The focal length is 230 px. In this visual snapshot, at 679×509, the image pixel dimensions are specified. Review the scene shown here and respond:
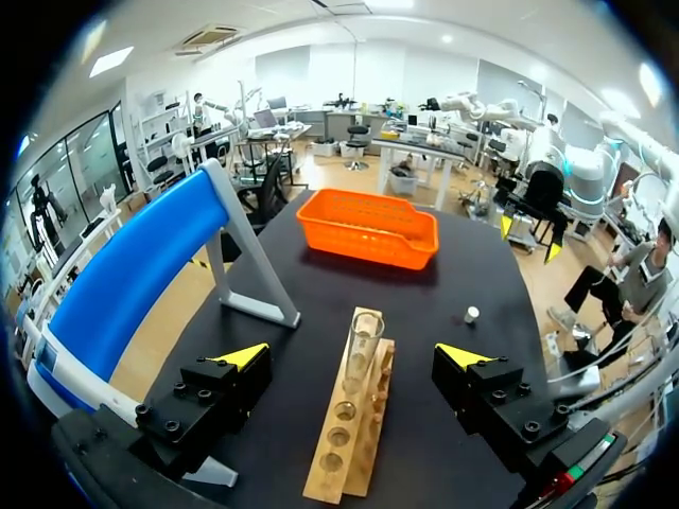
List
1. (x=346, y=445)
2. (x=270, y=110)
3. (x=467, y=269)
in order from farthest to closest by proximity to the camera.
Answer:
(x=270, y=110) > (x=467, y=269) > (x=346, y=445)

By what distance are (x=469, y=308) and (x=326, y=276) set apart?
0.295 m

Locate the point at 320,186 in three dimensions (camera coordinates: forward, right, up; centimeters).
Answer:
(255.2, -34.6, 94.6)

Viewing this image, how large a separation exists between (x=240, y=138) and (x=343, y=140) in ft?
6.464

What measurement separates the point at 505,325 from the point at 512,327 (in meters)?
0.020

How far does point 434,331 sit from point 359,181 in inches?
101.51

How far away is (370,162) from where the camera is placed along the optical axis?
10.664 ft

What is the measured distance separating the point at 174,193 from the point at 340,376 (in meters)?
0.252

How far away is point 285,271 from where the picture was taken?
1.488ft

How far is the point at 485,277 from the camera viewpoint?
458 mm

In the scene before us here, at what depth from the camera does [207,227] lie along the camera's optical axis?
196mm

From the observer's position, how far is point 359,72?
3525 millimetres

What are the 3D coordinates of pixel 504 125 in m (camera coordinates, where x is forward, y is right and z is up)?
(3.121, 3.157, 2.867)

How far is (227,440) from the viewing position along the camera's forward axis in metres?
0.208

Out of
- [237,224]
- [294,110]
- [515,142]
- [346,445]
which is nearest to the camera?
[346,445]

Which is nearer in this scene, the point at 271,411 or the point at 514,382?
the point at 514,382

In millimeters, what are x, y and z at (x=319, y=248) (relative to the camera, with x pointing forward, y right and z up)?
(502, -68, 38)

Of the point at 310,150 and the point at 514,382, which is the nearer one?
the point at 514,382

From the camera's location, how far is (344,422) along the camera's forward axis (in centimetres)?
18.5

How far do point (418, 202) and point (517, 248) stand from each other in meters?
1.215

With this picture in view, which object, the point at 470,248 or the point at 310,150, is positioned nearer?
the point at 470,248

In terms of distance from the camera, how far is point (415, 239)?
54.7 centimetres

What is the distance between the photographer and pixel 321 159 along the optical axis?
10.935 feet
